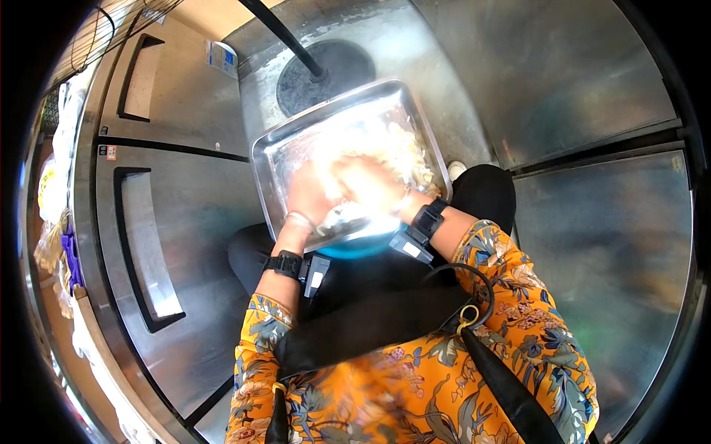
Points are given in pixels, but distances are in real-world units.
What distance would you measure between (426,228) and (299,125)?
0.380 m

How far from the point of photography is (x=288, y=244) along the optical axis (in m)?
0.326

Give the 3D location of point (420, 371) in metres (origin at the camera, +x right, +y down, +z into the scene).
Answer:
(0.051, 0.134, 0.178)

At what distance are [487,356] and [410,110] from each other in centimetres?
44.1

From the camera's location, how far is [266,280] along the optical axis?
30.5cm

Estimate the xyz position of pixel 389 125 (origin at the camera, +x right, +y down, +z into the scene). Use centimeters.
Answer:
(5.1, -20.9, 43.6)

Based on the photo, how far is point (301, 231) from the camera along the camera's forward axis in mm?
338

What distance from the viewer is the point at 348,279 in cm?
39.5

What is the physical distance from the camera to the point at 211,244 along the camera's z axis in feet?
1.539

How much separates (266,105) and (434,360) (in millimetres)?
1088

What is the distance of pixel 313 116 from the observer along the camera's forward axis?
0.475 meters

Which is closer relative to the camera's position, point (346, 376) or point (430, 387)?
point (430, 387)

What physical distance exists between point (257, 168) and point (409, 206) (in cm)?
36.8

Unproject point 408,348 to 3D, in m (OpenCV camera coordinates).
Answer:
(0.044, 0.122, 0.204)

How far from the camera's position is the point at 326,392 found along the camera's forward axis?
6.75 inches

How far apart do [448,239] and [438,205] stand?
5.0 centimetres

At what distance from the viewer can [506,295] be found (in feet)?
0.688

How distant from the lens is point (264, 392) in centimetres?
19.2

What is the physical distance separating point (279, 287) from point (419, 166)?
13.46 inches
